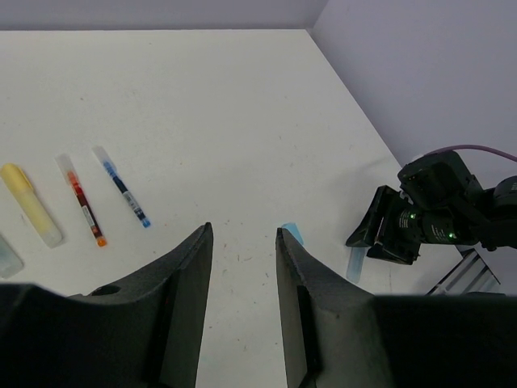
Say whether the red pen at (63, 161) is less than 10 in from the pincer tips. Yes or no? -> No
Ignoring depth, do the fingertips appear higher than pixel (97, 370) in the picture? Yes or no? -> Yes
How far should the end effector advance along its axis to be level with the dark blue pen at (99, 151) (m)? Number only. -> 0.260
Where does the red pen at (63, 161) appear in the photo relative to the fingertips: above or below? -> Above
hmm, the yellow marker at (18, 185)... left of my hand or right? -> left
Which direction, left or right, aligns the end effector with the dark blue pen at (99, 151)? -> left
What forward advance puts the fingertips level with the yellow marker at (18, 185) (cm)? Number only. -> 16.9
